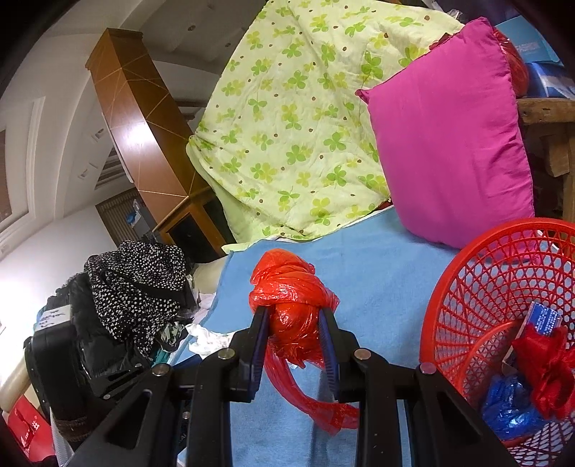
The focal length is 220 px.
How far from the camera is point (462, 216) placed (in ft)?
0.857

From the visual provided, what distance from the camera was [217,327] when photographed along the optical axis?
0.628 m

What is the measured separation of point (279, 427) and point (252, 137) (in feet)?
3.827

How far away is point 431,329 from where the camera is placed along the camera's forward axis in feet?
0.430

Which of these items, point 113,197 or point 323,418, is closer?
point 323,418

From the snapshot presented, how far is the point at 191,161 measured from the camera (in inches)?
45.29

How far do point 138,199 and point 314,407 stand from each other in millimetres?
5120

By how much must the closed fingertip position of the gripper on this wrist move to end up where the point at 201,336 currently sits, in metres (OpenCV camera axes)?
(-0.090, 0.047, 0.068)

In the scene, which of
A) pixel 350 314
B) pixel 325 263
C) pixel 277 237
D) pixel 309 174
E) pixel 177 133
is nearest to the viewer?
pixel 350 314

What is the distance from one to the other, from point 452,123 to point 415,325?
0.300m

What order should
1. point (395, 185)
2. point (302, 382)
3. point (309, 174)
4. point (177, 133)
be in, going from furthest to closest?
point (177, 133)
point (309, 174)
point (395, 185)
point (302, 382)

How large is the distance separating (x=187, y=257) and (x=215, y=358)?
3.838 ft

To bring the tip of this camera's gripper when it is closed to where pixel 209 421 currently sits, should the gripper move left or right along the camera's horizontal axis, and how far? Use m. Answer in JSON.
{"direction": "left", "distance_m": 0.024}

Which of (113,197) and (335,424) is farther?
(113,197)

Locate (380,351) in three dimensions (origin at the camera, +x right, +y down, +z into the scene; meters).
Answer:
(0.128, 0.142, 0.279)

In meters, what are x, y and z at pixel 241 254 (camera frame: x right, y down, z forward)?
(-0.200, 0.004, 0.874)

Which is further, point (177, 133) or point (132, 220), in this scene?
point (132, 220)

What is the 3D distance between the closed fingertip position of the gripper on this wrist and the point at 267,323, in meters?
0.021

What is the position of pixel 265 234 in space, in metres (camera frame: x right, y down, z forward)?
(-0.135, -0.103, 1.160)

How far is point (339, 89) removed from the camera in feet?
2.151

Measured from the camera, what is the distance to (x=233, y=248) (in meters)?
1.011

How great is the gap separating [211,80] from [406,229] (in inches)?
147.89

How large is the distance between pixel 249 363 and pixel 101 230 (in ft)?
16.257

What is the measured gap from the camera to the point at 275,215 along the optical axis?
39.64 inches

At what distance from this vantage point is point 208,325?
0.678 m

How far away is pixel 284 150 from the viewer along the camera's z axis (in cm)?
100.0

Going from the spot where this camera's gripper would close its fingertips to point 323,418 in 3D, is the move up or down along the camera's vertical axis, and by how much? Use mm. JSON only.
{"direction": "down", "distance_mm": 70}
